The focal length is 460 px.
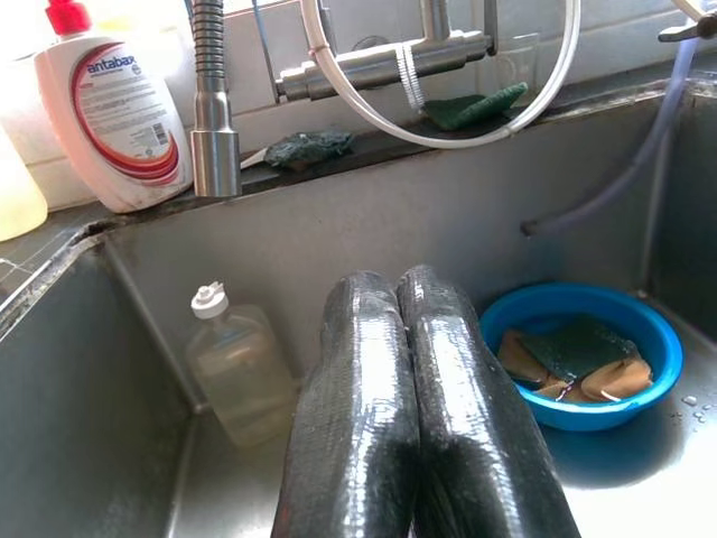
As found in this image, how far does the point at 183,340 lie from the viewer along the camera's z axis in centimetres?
43.5

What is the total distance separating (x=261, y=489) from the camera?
390 millimetres

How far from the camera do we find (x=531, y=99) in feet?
1.33

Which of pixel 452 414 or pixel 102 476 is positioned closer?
pixel 452 414

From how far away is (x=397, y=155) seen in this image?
38.0cm

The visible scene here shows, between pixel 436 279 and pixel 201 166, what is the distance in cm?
17.2

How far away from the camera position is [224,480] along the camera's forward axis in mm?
404

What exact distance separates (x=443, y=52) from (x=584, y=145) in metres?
0.16

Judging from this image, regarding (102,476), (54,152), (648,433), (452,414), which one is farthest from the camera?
(54,152)

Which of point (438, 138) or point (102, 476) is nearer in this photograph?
point (102, 476)

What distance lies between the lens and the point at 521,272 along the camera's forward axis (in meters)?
0.46

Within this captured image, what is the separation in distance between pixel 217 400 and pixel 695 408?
1.346 feet

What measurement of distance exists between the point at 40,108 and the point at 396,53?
316 mm

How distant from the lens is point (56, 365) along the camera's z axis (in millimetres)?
290

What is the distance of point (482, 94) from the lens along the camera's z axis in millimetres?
407

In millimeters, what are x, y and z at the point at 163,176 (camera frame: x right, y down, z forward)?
(-171, -78, 377)

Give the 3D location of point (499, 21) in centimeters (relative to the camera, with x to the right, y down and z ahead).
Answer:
(11.9, -21.5, 38.5)

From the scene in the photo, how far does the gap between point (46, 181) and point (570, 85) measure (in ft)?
1.69

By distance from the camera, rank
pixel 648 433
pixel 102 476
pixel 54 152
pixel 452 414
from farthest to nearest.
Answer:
pixel 54 152, pixel 648 433, pixel 102 476, pixel 452 414

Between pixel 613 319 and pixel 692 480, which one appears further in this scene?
pixel 613 319

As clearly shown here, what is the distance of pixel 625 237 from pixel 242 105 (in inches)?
15.87

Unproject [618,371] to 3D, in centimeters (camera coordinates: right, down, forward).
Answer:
(22.4, 9.1, 38.4)

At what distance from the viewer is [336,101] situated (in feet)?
1.30
